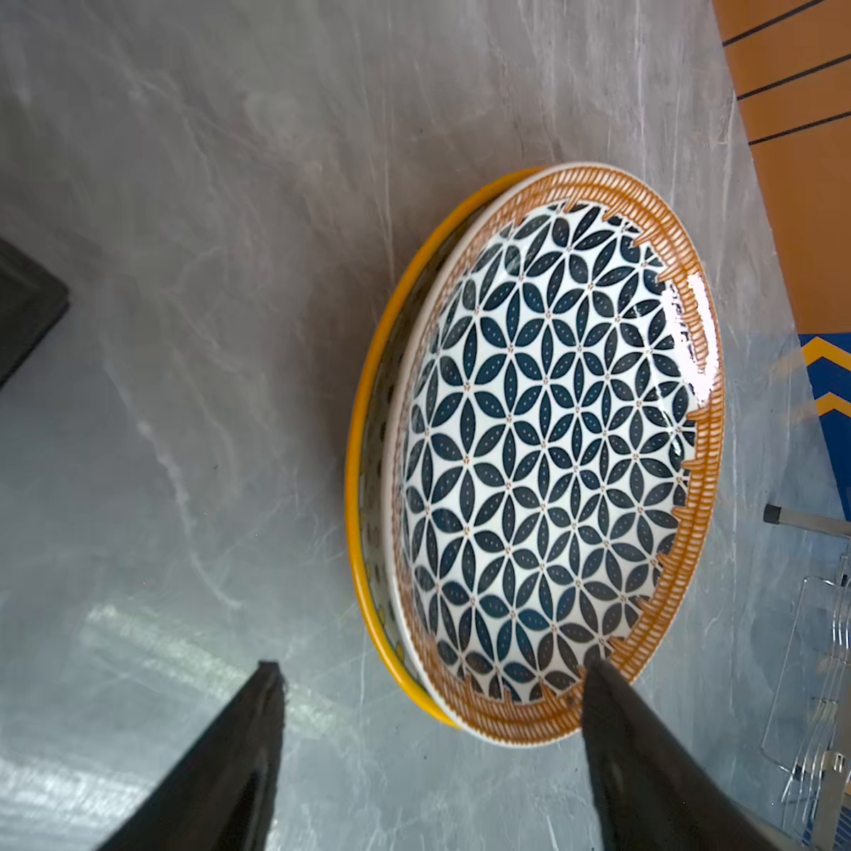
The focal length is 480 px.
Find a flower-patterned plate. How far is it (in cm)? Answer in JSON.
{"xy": [555, 445], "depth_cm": 21.7}
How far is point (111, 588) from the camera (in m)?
0.13
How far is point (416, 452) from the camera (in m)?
0.16
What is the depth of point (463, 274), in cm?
14.2
